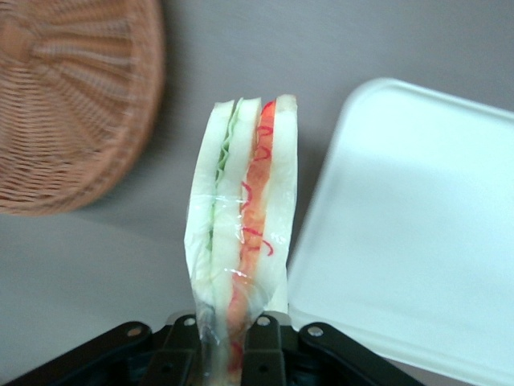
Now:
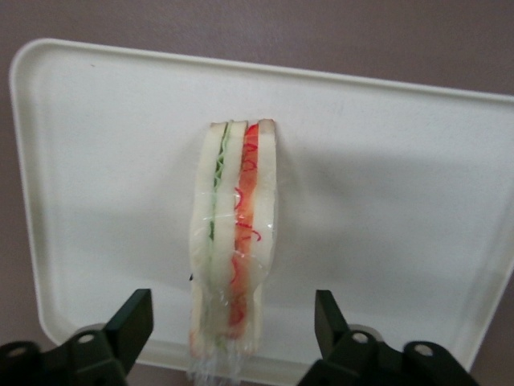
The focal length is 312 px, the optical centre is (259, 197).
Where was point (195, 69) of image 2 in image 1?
[501, 121]
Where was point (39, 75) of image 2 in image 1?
[361, 103]
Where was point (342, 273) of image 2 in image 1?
out of view
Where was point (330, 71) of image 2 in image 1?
out of view
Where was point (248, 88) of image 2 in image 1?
out of view
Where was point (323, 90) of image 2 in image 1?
out of view
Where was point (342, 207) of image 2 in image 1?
out of view
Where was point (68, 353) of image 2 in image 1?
on the gripper
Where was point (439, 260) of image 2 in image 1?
out of view
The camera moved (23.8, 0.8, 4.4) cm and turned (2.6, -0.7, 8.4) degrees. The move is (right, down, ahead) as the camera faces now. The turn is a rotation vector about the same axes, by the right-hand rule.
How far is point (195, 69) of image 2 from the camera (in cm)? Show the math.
In image 1: (501, 121)
Lens distortion: small
Corrected for the turn = (501, 121) rotated by (-2.6, 0.7, -8.4) degrees = (491, 101)
Disparity in x = 491 - 195 = 296 px
Pixels from centre = 491 - 259 = 232 px
Depth = (focal length * move right - pixels from centre * move ahead) / disparity = (312 * 23.8 - 232 * 4.4) / 296 = (7425.6 - 1020.8) / 296 = 6404.8 / 296 = 21.6 cm
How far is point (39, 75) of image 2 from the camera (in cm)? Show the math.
In image 1: (361, 103)
Lens distortion: small
Corrected for the turn = (361, 103) rotated by (-2.6, 0.7, -8.4) degrees = (350, 104)
Disparity in x = 350 - 39 = 311 px
Pixels from centre = 350 - 259 = 91 px
Depth = (focal length * move right - pixels from centre * move ahead) / disparity = (312 * 23.8 - 91 * 4.4) / 311 = (7425.6 - 400.4) / 311 = 7025.2 / 311 = 22.6 cm
